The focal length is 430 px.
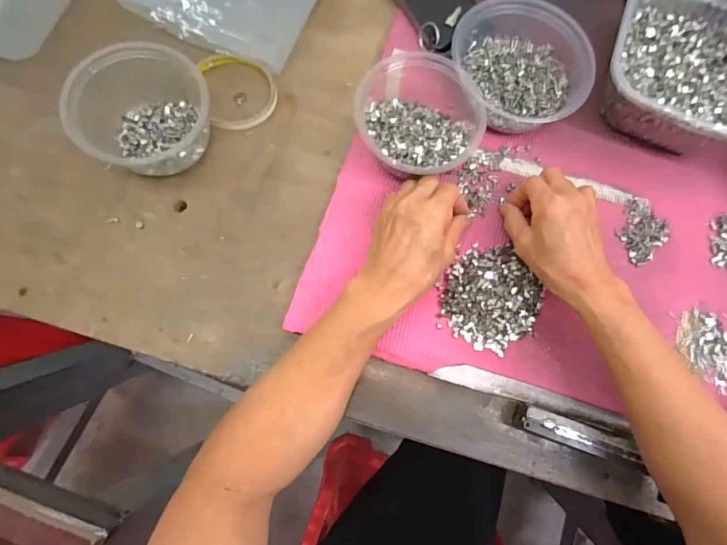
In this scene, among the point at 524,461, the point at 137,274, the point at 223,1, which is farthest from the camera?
the point at 223,1

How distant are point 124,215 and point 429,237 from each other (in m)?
0.29

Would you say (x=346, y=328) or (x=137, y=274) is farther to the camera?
(x=137, y=274)

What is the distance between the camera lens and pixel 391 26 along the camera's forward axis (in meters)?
0.47

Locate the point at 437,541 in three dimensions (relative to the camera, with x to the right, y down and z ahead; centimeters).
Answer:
(9.8, 35.2, 53.6)

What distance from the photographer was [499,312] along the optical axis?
1.269ft

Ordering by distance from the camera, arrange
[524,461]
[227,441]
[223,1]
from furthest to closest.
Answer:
1. [223,1]
2. [524,461]
3. [227,441]

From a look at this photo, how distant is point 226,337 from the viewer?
15.74 inches

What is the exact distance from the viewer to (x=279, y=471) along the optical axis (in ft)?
1.10

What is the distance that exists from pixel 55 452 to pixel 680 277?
3.513ft

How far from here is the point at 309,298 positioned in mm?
397

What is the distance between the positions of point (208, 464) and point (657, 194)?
1.618ft

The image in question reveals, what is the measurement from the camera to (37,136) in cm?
43.9

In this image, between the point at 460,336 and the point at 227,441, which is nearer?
the point at 227,441

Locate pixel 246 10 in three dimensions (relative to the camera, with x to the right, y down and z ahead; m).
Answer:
(-0.118, -0.271, 0.469)

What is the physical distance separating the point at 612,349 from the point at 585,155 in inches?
8.86

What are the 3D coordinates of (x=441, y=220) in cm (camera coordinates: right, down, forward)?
(6.6, -4.2, 34.6)

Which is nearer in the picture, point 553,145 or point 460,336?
point 460,336

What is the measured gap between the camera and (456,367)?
38.2 centimetres

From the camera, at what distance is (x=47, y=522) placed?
1.300ft

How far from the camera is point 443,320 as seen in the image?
0.39 m

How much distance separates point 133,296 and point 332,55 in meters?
0.31

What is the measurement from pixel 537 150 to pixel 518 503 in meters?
0.90
